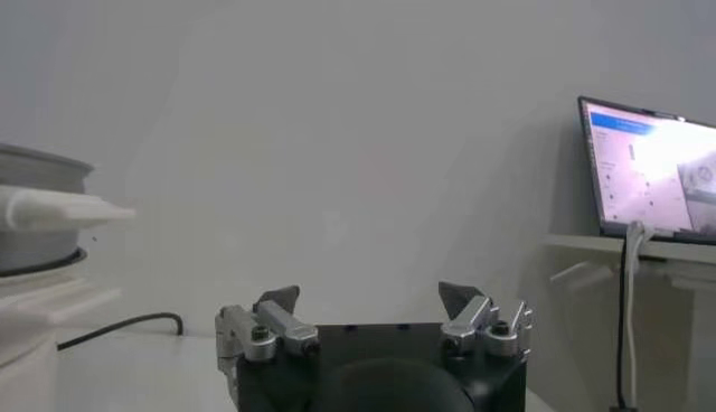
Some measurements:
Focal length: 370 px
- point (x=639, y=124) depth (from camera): 65.5 cm
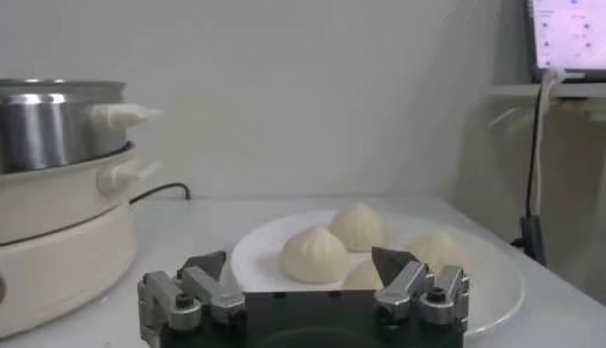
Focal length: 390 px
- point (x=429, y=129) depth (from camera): 78.9 cm
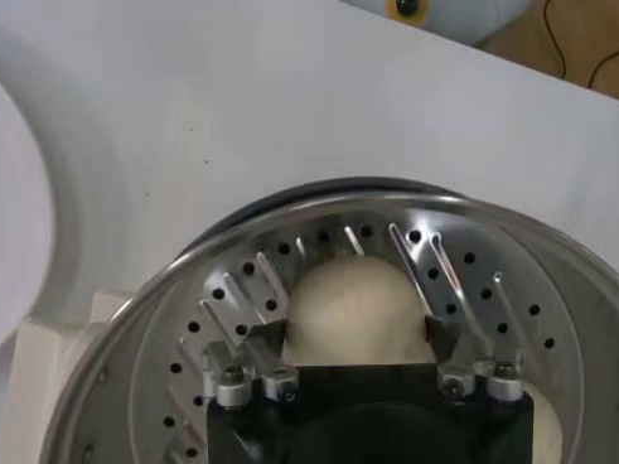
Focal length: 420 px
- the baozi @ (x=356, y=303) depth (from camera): 23.1 cm
